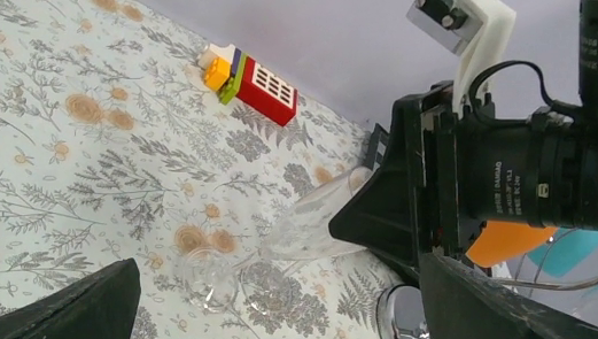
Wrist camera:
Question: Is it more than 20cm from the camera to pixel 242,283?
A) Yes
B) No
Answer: A

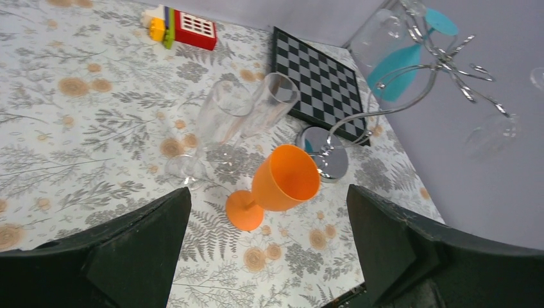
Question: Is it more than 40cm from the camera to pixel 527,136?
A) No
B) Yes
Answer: B

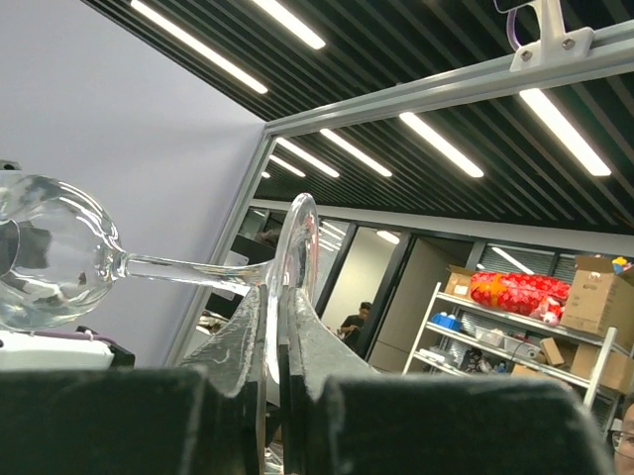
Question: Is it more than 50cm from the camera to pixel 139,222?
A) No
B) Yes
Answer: B

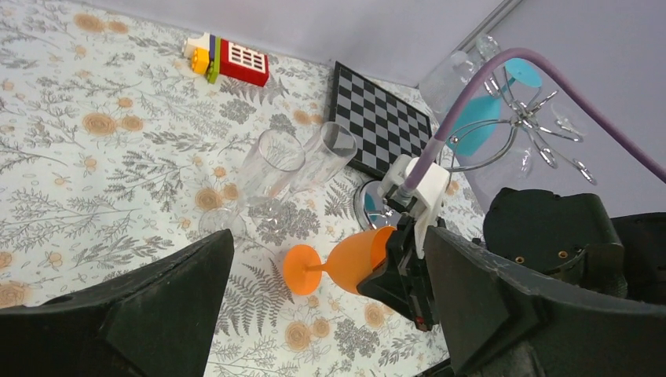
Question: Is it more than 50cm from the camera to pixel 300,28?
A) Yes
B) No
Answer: A

